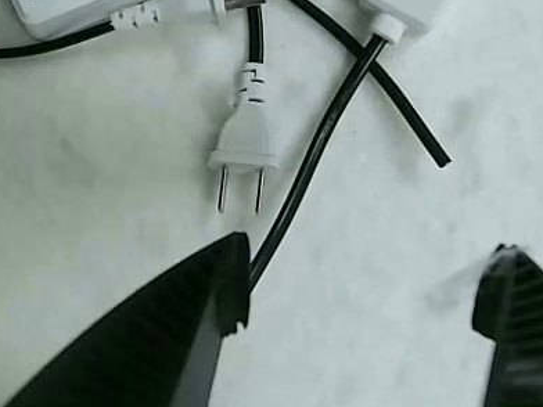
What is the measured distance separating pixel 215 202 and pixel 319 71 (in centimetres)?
5.9

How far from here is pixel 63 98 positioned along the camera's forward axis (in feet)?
0.714

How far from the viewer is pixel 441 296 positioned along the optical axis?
215 mm

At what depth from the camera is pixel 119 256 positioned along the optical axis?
8.43 inches

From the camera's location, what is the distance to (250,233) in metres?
0.216

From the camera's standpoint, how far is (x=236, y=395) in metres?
0.212

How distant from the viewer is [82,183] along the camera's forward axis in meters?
0.216

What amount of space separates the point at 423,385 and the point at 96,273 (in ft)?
0.382

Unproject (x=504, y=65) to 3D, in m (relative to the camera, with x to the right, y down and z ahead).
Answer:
(0.084, -0.050, 0.221)

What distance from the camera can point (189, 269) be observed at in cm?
12.2

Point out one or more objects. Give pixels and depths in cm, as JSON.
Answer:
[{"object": "loose plug", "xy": [245, 139], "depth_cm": 21.3}]

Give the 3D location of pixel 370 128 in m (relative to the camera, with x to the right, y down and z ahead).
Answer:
(0.035, -0.027, 0.219)

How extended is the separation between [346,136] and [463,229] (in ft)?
0.170

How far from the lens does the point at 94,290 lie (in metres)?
0.213

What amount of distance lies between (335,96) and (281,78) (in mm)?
21

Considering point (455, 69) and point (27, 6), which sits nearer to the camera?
point (27, 6)
